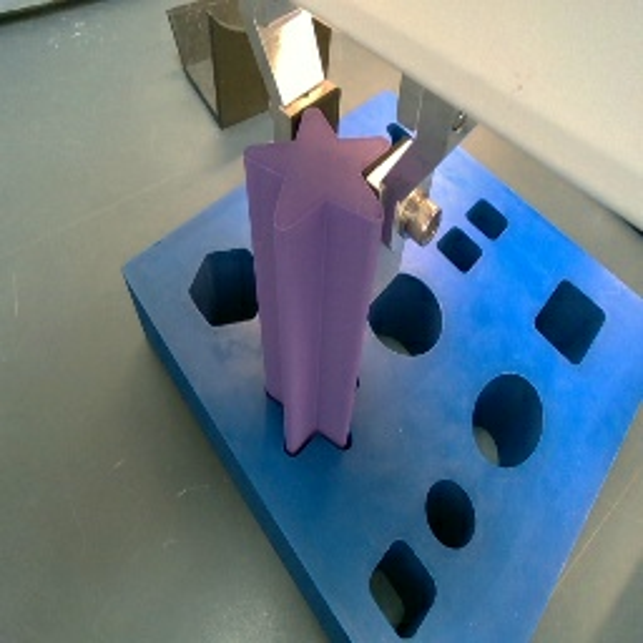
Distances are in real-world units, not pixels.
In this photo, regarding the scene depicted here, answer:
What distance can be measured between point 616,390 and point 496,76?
19.1cm

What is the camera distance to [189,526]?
0.209 metres

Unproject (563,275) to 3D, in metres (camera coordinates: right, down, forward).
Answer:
(0.152, -0.022, 0.237)

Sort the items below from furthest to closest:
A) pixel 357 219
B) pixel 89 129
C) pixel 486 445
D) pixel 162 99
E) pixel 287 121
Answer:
pixel 162 99, pixel 89 129, pixel 486 445, pixel 287 121, pixel 357 219

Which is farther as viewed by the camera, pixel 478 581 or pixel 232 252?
pixel 232 252

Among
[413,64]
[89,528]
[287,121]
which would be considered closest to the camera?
[413,64]

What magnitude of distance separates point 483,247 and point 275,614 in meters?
0.196

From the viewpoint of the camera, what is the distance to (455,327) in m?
0.209

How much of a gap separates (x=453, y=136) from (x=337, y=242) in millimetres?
38

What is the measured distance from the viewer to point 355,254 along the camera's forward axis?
11.7 centimetres

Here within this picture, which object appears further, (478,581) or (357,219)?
(478,581)

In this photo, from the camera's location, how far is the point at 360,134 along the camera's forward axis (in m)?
0.263

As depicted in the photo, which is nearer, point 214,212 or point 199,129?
point 214,212

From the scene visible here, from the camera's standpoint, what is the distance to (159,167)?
1.082ft

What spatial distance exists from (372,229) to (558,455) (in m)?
0.138

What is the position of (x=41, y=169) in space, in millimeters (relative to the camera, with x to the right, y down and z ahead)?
(-223, -95, 318)

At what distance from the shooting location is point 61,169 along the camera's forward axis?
1.050ft

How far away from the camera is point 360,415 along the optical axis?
184 millimetres

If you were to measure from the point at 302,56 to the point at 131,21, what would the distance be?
1.323 feet

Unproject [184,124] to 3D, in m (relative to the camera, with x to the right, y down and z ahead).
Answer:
(-0.118, -0.137, 0.357)

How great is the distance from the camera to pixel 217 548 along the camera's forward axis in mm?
206

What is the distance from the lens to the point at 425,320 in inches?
9.25

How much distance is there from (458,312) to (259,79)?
0.809 ft
